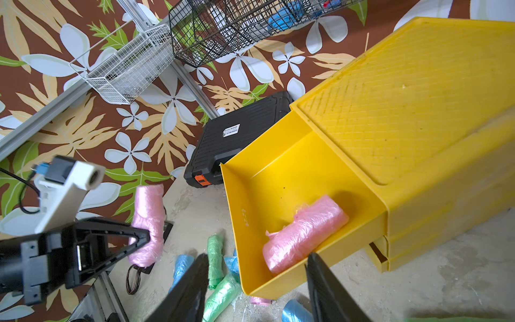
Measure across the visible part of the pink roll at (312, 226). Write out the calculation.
Real span ≈ 9.9 cm
Edge pixels: (264, 259), (340, 207)
Apparent span = √((340 − 264)² + (259 − 207)²) = 92 px
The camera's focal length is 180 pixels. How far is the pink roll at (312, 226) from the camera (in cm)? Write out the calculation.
Distance from the camera = focal length × real span / apparent span = 180 × 9.9 / 92 = 19.4 cm
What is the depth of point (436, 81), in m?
0.180
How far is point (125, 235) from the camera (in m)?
0.236
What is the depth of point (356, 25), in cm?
39.4
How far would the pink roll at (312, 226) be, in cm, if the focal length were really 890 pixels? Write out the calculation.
Distance from the camera = focal length × real span / apparent span = 890 × 9.9 / 92 = 95.8 cm
